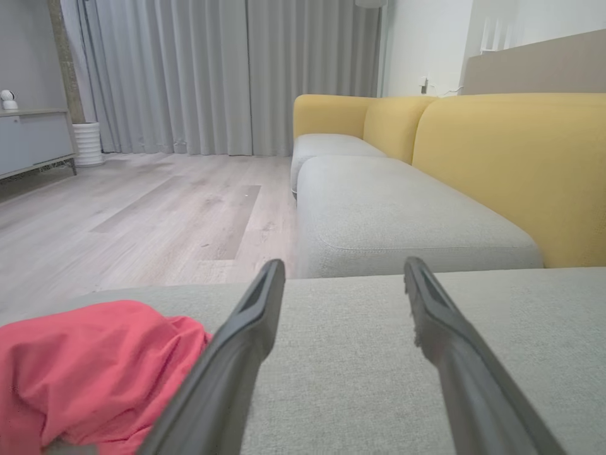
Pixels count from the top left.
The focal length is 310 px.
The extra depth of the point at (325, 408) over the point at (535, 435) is 19.6 cm.
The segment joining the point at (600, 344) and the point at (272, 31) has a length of 378.6 cm.
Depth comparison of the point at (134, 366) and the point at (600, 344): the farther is the point at (600, 344).
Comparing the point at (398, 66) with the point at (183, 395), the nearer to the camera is the point at (183, 395).
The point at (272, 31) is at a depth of 332.2 cm.
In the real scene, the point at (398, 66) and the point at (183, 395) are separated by 321.1 cm, point to point.
